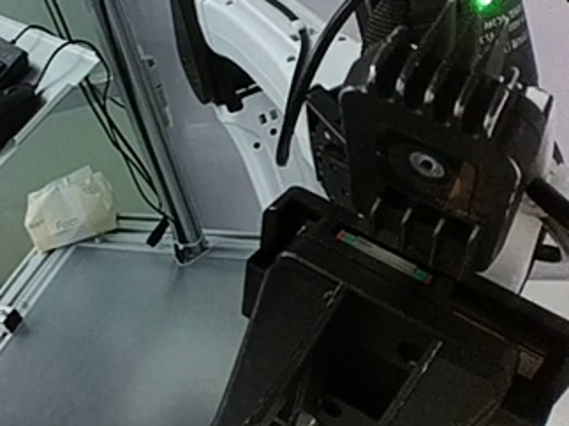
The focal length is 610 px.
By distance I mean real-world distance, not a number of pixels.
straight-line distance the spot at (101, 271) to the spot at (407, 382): 80 centimetres
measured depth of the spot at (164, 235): 92 centimetres
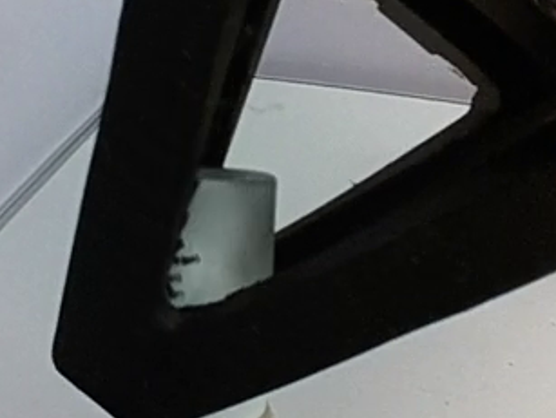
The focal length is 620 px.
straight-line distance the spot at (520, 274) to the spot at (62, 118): 76 centimetres
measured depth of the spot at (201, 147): 6 centimetres
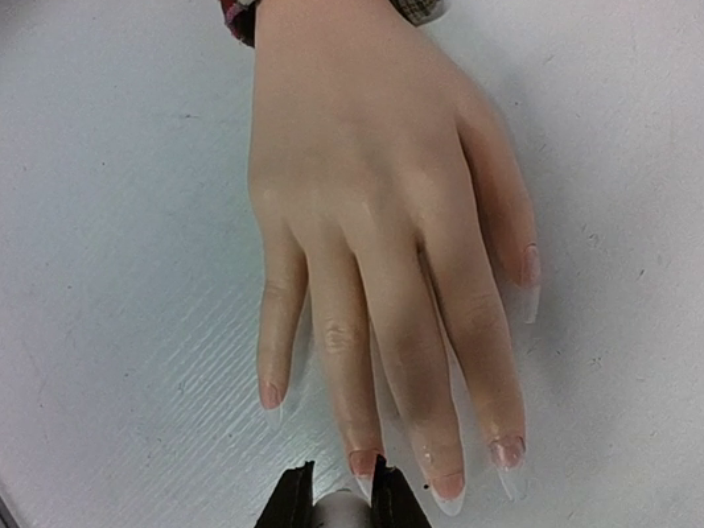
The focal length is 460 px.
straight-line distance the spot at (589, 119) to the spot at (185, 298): 17 centimetres
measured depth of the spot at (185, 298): 17 centimetres
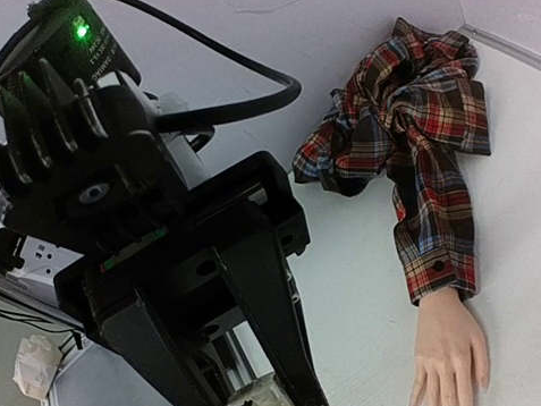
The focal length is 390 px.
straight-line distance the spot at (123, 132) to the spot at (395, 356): 48 centimetres
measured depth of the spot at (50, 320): 70 centimetres
